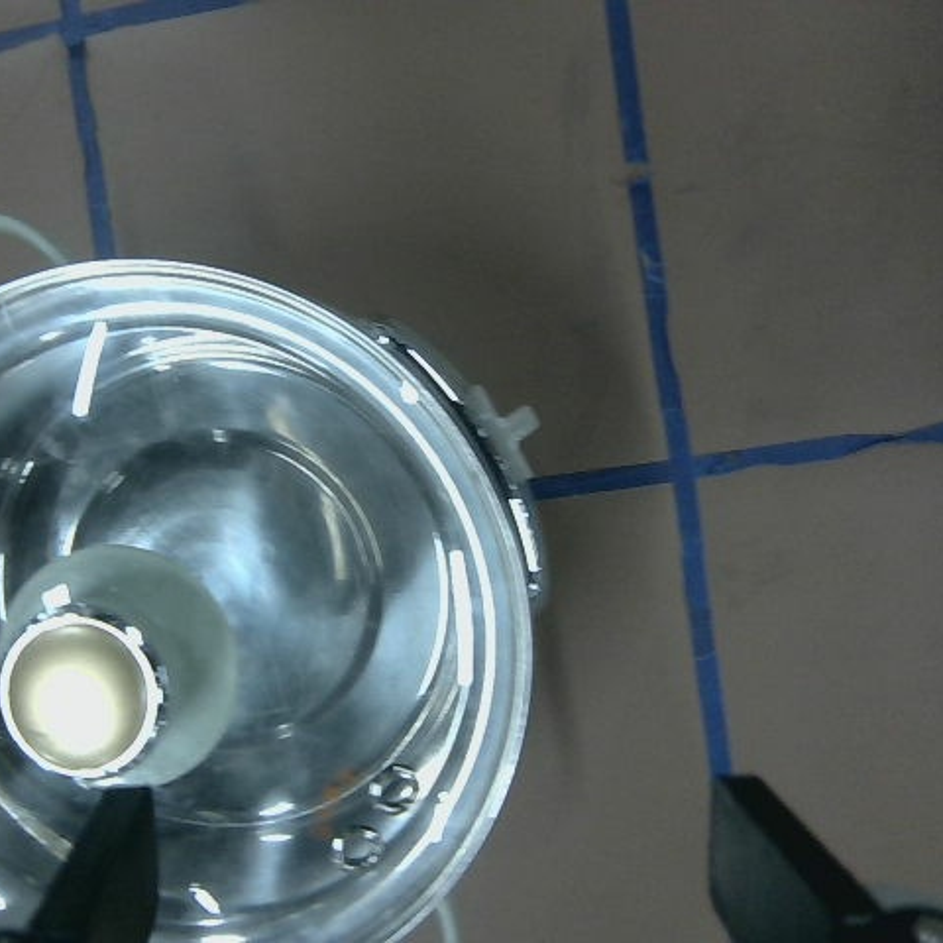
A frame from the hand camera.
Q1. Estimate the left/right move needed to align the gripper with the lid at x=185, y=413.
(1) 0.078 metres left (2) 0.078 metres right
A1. 1

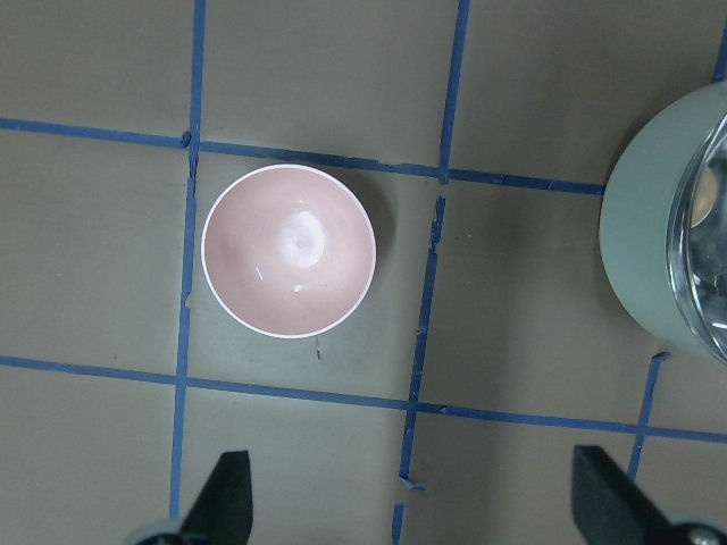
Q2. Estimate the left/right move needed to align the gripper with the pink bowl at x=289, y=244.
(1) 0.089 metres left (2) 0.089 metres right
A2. 1

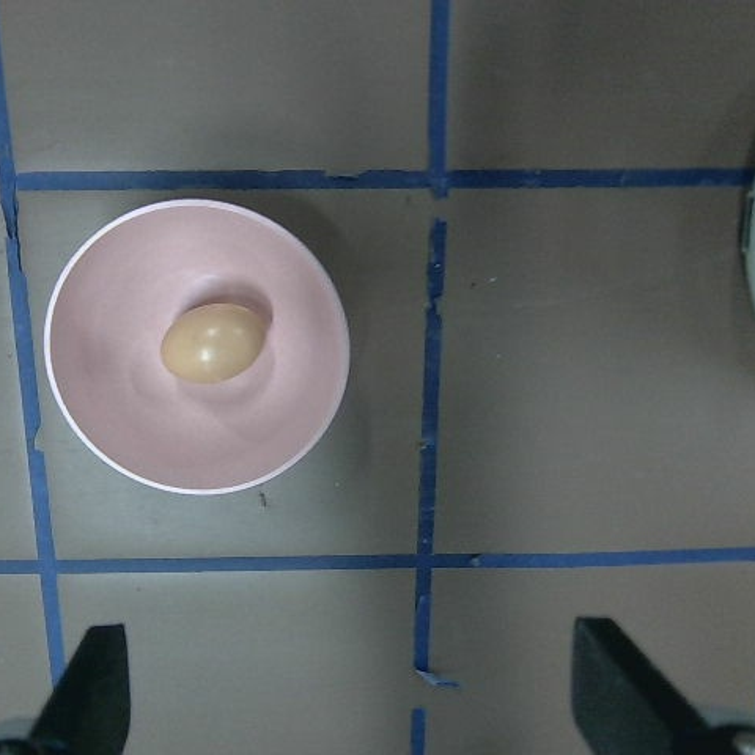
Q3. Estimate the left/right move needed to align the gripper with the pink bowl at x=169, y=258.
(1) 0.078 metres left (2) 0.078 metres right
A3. 1

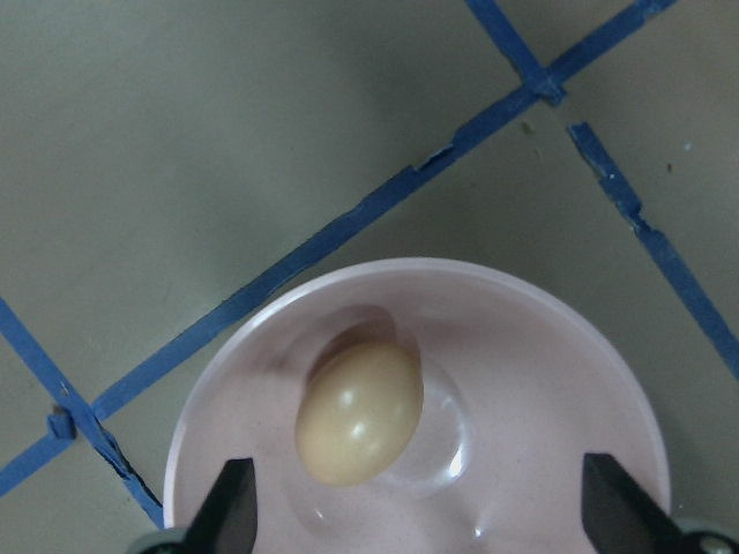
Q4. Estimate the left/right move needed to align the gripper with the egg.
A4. 0.017 metres left.

